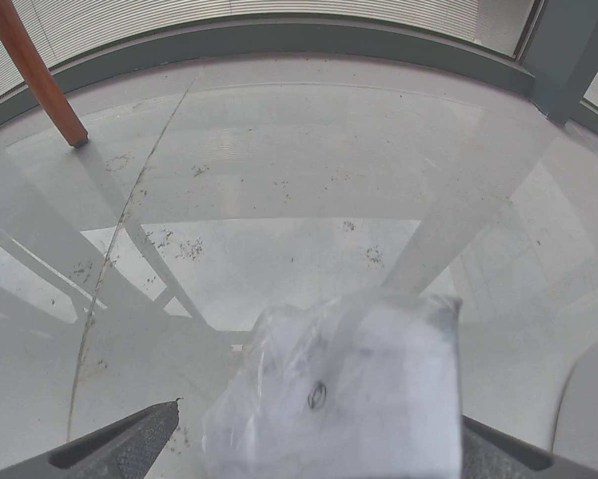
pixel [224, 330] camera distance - 14.5 centimeters.
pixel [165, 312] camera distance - 15.0 centimeters.
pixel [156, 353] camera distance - 13.4 centimeters.
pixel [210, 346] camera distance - 13.9 centimeters.
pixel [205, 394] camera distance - 12.3 centimeters.
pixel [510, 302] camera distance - 16.0 centimeters.
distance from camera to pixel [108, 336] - 13.8 centimeters.
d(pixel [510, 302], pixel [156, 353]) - 25.2 centimeters.
